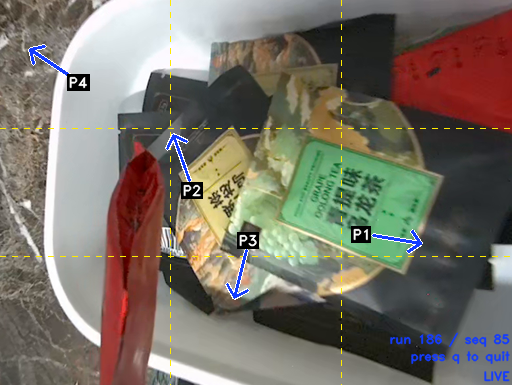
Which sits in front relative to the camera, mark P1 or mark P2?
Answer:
mark P1
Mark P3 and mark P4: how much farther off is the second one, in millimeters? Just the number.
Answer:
66
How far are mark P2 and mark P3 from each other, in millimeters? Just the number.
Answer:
81
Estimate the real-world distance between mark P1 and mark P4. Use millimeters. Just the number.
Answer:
267
